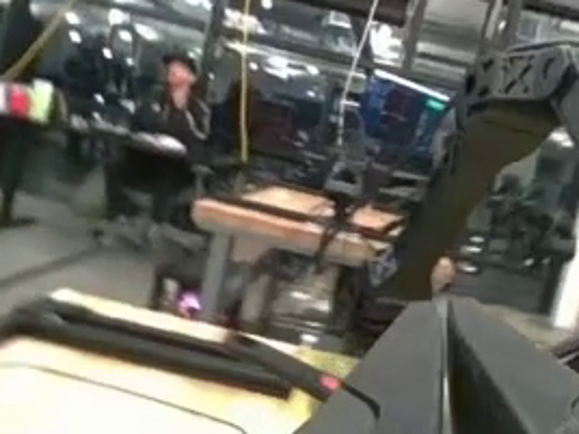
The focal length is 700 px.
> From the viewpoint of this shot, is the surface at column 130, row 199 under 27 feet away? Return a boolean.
True
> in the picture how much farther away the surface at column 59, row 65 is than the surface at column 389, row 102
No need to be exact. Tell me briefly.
Around 3 feet, I think.
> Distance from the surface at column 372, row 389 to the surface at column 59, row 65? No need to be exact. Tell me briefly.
Roughly 15 feet.
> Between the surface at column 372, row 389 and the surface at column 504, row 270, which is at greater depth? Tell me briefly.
I'd go with the surface at column 504, row 270.
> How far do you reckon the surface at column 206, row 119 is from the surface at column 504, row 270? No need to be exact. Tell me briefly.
roughly 6 feet
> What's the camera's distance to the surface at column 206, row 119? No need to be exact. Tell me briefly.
Roughly 14 feet.
